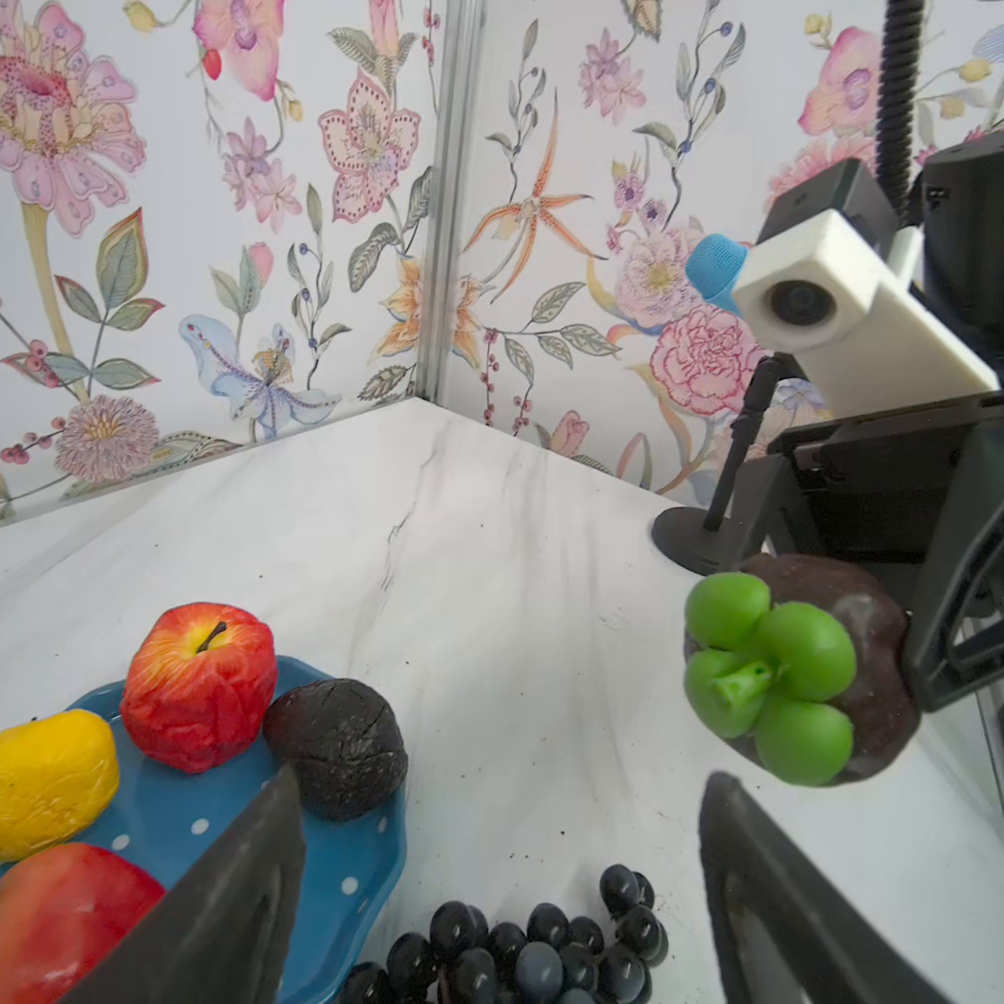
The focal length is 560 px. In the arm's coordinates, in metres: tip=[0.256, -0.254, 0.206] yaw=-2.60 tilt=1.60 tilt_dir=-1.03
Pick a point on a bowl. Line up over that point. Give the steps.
Bowl: pixel (158, 817)
Spot straight below the gripper: below the picture
Error right in the picture ~ -0.138 m
Error up in the picture ~ 0.114 m
Picture right, in the arm's axes = (cos(yaw), sin(yaw)) = (cos(-2.60), sin(-2.60)) = (-0.857, -0.516)
Picture up, in the arm's axes = (-sin(yaw), cos(yaw)) = (0.516, -0.857)
Move = error right * picture right + error up * picture up = -0.138 * (-0.857, -0.516) + 0.114 * (0.516, -0.857) = (0.177, -0.026) m
Target = tip + move = (0.256, -0.254) + (0.177, -0.026) = (0.433, -0.280) m
Length of the move = sqrt(0.177**2 + (-0.026)**2) = 0.179 m
Lined up before moving (within 0.02 m)? 0.179 >= 0.02, so no
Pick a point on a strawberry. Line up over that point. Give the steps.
Strawberry: pixel (47, 922)
Spot straight below the gripper: below the picture
Error right in the picture ~ -0.133 m
Error up in the picture ~ 0.047 m
Picture right, in the arm's axes = (cos(yaw), sin(yaw)) = (cos(-2.60), sin(-2.60)) = (-0.857, -0.516)
Picture up, in the arm's axes = (-sin(yaw), cos(yaw)) = (0.516, -0.857)
Move = error right * picture right + error up * picture up = -0.133 * (-0.857, -0.516) + 0.047 * (0.516, -0.857) = (0.138, 0.028) m
Target = tip + move = (0.256, -0.254) + (0.138, 0.028) = (0.394, -0.226) m
Length of the move = sqrt(0.138**2 + 0.028**2) = 0.141 m
Lined up before moving (within 0.02 m)? 0.141 >= 0.02, so no
